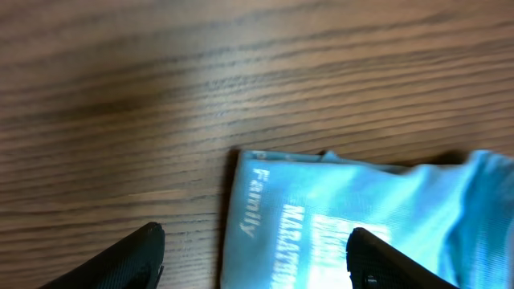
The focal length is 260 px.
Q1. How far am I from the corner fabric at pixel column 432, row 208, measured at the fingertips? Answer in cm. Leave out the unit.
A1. 15

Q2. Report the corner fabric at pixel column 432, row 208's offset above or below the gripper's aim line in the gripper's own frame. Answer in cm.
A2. down 5

